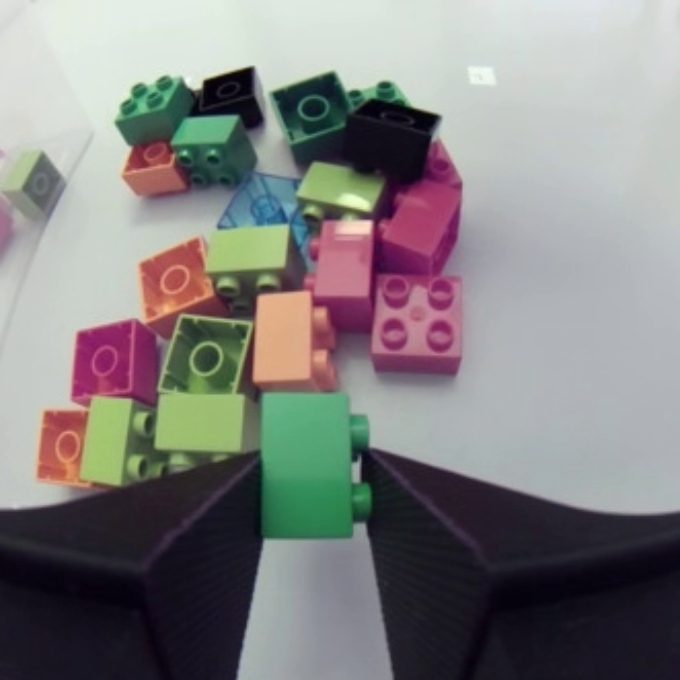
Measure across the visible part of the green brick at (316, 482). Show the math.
Real size: about 3.2 cm
Endpoints: (316, 393), (316, 537)
Size in the image = 537 - 393 = 144 px
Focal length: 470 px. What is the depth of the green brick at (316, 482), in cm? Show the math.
Distance from the camera = focal length * real size / size in the image = 470 * 3.2 / 144 = 10.4 cm
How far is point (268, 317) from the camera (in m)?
0.156
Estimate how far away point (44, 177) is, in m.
0.235
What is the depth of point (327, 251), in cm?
16.2
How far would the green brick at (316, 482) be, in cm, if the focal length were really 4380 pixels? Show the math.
Distance from the camera = focal length * real size / size in the image = 4380 * 3.2 / 144 = 97.3 cm
